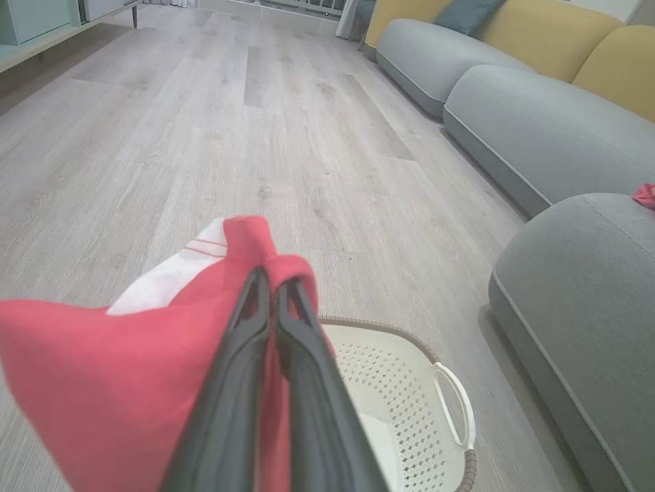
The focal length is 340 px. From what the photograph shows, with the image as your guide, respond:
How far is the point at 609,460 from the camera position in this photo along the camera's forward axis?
1.702 feet

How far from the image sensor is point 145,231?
75.1cm

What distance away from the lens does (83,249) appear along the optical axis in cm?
66.2

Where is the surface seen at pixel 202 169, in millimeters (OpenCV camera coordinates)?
(-398, -245, 1007)

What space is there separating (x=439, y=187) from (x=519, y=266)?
67.0 cm

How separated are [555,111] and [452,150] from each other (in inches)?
19.23

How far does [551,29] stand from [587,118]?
1168 millimetres

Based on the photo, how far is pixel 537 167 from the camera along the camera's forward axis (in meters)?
1.22

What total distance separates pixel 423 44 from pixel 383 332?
2.06 m

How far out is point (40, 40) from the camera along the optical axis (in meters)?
0.99

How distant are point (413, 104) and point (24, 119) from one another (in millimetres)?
1991

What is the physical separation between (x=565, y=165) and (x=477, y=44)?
134.0 cm

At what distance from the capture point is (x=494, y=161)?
1424mm

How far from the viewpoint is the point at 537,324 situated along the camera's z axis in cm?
65.9

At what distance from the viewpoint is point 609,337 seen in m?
0.54

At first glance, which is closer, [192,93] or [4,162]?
[4,162]

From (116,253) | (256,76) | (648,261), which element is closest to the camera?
(648,261)

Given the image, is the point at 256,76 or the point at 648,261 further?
the point at 256,76

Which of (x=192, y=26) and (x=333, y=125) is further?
(x=192, y=26)

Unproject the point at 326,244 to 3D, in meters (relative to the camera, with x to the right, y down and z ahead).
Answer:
(-0.006, -0.004, 0.893)

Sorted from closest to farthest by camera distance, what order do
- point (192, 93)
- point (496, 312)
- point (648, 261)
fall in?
point (648, 261), point (496, 312), point (192, 93)

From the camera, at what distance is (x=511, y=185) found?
133.1cm

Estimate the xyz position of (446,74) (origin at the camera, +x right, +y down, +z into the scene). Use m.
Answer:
(0.618, -0.899, 1.795)
